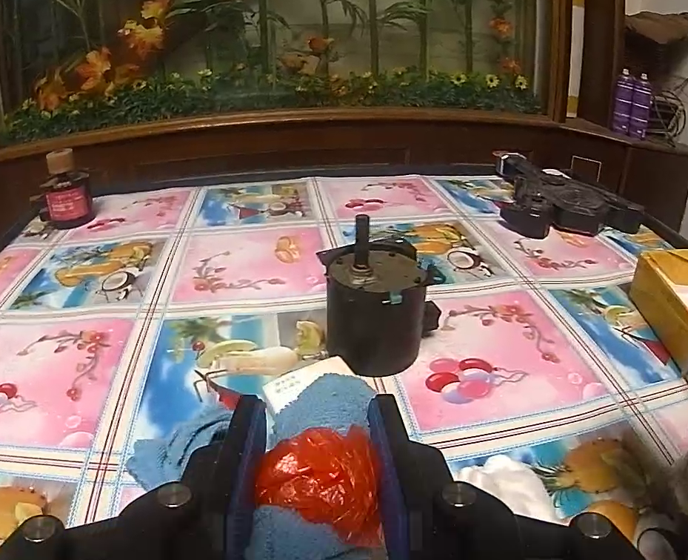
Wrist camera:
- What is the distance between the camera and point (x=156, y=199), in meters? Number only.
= 0.529
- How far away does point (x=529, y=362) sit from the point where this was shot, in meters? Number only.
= 0.270
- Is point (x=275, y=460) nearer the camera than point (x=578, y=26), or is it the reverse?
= point (x=275, y=460)
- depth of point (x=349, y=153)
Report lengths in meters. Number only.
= 1.229
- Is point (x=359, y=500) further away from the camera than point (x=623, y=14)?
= No
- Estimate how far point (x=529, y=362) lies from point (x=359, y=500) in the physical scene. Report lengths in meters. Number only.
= 0.211
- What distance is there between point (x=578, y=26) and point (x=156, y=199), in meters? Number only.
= 1.516
